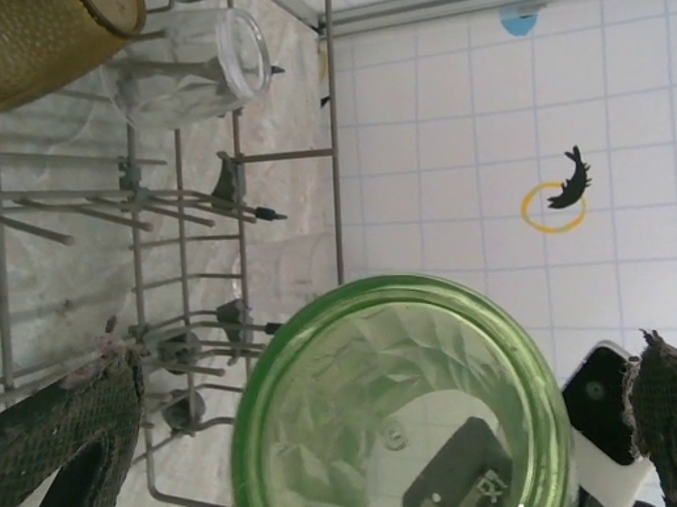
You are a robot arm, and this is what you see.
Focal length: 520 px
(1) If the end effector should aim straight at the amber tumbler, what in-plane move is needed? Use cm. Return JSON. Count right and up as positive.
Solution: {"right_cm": -13.7, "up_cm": 4.5}
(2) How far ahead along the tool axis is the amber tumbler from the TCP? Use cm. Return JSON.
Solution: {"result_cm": 14.3}
